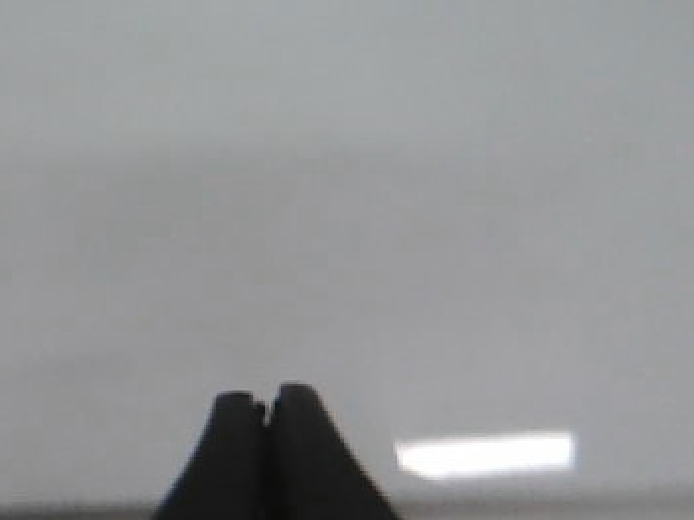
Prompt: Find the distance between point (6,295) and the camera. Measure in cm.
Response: 21.4 cm

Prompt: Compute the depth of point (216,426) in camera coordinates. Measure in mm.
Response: 102 mm

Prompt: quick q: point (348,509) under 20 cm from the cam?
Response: yes

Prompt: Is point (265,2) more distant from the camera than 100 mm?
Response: yes

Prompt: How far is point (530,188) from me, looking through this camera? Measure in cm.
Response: 21.9 cm

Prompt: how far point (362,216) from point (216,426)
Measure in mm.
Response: 120 mm

